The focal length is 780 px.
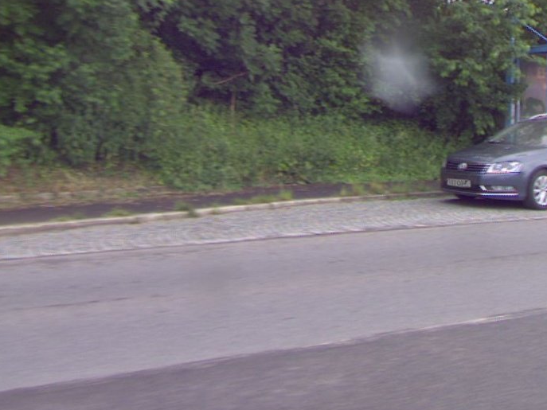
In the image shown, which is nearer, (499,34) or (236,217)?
(236,217)

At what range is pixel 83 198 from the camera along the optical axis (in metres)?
11.1

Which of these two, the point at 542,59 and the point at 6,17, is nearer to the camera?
the point at 6,17

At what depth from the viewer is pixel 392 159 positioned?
1665 centimetres

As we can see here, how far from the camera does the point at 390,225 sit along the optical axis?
9.41 m

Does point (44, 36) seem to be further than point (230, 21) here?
No

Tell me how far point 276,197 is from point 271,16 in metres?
5.50

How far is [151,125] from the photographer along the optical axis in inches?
566

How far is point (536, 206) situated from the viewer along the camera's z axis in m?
11.8

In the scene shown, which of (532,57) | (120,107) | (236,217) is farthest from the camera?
(532,57)

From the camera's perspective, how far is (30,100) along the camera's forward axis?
493 inches

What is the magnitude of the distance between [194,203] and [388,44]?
28.9ft

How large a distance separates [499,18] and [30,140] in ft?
33.7

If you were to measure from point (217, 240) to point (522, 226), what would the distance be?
3860 millimetres

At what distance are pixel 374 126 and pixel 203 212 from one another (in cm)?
808

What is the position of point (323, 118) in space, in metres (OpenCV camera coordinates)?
(1.07, -1.83, 17.03)

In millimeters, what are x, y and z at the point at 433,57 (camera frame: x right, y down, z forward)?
(3577, -3189, 17561)

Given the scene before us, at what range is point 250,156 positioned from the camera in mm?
14471

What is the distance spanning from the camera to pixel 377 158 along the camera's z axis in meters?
16.4

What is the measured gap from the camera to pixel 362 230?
896 cm

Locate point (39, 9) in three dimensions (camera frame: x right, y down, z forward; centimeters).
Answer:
(-390, -311, 1261)

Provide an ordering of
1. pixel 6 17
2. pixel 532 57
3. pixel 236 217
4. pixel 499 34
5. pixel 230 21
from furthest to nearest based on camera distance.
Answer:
pixel 532 57
pixel 499 34
pixel 230 21
pixel 6 17
pixel 236 217

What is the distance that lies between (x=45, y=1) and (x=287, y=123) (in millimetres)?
5901
